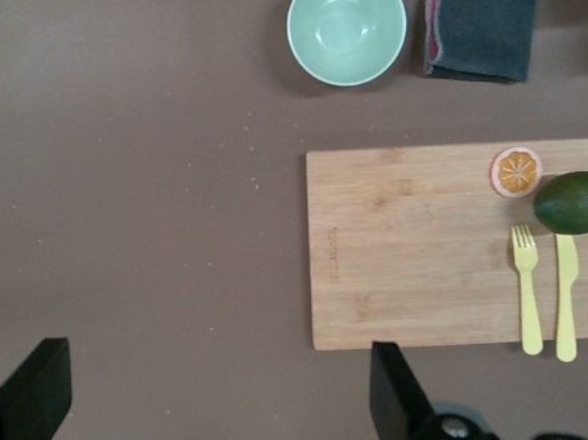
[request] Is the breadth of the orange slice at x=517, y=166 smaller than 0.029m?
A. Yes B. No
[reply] B. No
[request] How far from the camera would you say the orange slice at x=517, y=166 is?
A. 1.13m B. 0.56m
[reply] B. 0.56m
